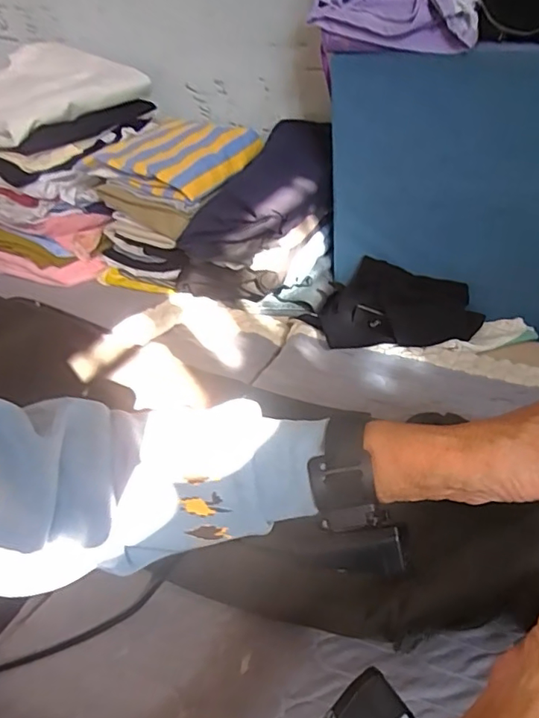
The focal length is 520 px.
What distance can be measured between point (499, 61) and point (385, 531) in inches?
23.71

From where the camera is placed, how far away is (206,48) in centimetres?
102.0

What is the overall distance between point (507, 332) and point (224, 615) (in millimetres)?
504

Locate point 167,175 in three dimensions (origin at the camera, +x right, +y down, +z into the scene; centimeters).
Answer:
(-13.1, -26.7, 87.5)

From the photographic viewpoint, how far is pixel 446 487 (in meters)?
0.28

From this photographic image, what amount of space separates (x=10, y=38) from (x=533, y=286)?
1188 millimetres

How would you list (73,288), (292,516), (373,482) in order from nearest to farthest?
(373,482) < (292,516) < (73,288)

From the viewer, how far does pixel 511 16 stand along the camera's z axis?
0.64m

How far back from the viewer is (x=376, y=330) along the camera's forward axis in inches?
26.72

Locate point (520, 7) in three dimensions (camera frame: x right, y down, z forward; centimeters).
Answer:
(32.0, -43.1, 63.1)

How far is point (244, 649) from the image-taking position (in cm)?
39.4

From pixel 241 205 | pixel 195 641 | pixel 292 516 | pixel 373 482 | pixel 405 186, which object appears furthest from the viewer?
pixel 241 205

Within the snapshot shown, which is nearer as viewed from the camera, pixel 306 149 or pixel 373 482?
pixel 373 482

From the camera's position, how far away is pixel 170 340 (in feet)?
2.69

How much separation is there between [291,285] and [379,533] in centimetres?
55.0

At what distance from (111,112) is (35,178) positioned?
0.20 m

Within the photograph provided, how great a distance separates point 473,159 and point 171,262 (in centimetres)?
49.9

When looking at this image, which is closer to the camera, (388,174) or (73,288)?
(388,174)

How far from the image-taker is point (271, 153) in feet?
3.00

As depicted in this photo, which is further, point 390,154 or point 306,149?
point 306,149

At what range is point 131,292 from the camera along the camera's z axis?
959mm

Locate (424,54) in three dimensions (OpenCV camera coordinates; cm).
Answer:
(20.2, -37.0, 65.0)

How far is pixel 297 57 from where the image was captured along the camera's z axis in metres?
0.92
